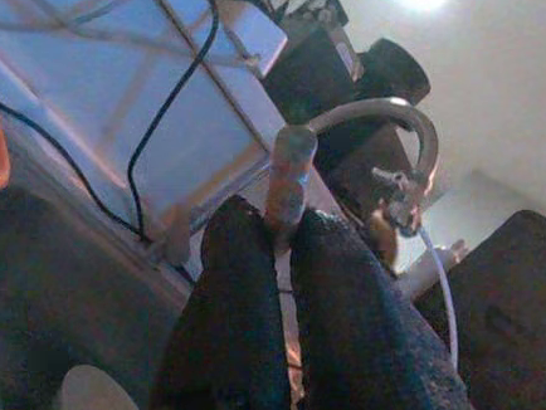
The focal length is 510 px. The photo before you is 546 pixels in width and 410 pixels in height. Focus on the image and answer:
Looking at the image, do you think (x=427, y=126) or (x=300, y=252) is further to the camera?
(x=427, y=126)

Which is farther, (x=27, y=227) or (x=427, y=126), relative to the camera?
(x=427, y=126)

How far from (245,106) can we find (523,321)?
0.45 m

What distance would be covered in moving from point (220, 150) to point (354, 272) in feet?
1.78

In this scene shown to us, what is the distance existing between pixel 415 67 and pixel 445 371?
0.86 m

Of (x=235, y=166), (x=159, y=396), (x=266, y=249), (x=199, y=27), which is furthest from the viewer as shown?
(x=235, y=166)

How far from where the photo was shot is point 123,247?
0.54m

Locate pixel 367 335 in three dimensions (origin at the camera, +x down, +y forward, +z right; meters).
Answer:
(0.016, 0.065, 0.012)

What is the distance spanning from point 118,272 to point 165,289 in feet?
0.24

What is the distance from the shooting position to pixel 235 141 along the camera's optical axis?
2.005 feet

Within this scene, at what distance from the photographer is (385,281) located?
0.07 meters

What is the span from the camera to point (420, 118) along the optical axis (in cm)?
52.2

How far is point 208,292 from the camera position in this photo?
73 millimetres

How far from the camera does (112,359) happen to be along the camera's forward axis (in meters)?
0.57

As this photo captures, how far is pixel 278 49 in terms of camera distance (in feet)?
1.79

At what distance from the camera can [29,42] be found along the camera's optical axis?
0.46 m

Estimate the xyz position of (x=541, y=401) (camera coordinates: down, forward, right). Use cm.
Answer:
(23.0, 62.1, 31.3)

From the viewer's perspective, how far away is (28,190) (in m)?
0.41

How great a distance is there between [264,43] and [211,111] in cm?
9.9

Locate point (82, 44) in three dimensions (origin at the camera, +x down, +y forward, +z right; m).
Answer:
(-0.158, 0.479, -0.189)

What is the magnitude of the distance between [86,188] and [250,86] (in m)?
0.21

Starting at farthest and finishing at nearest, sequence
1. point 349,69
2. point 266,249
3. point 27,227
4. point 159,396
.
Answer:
point 349,69 → point 27,227 → point 266,249 → point 159,396

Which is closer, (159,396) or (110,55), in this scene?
(159,396)
